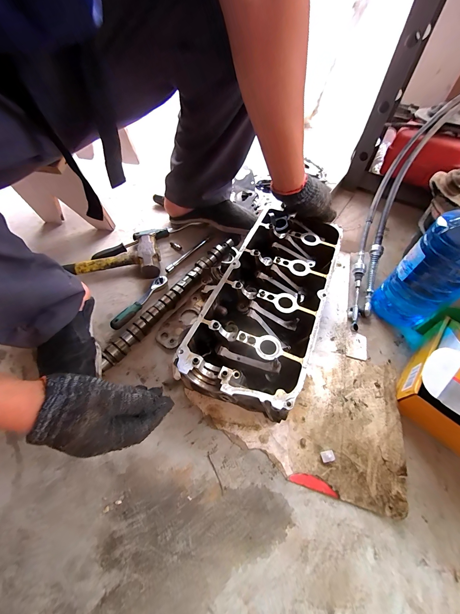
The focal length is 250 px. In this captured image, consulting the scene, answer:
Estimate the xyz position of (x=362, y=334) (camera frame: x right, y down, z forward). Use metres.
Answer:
(0.267, 0.056, 0.495)

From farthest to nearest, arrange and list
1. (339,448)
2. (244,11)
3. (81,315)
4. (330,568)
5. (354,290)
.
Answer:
(354,290), (81,315), (339,448), (330,568), (244,11)

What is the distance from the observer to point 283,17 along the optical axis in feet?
0.85

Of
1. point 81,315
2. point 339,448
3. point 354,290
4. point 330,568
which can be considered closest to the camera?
point 330,568

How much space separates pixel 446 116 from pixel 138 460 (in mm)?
991

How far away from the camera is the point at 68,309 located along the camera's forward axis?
40.2cm

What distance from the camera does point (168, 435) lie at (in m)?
0.38

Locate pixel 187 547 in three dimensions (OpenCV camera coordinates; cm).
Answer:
(-5.5, 30.8, 31.6)

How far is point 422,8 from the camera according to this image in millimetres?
502

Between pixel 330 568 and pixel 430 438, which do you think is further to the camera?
pixel 430 438

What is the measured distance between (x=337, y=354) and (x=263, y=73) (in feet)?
1.47

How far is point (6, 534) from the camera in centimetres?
31.8

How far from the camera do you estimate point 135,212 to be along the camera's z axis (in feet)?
2.55

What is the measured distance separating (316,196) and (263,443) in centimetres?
43.5

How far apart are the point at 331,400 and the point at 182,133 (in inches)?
22.39

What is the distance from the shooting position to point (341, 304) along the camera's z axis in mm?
534

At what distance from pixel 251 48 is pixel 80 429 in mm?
458

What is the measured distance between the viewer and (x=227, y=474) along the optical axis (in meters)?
0.36

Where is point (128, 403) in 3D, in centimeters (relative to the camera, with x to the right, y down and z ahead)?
(-10.9, 10.3, 26.4)

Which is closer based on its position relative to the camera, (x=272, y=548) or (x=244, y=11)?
(x=244, y=11)

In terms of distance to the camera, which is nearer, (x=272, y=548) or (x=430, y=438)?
(x=272, y=548)

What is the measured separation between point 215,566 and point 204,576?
0.050 ft

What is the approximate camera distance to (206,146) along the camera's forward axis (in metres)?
0.47
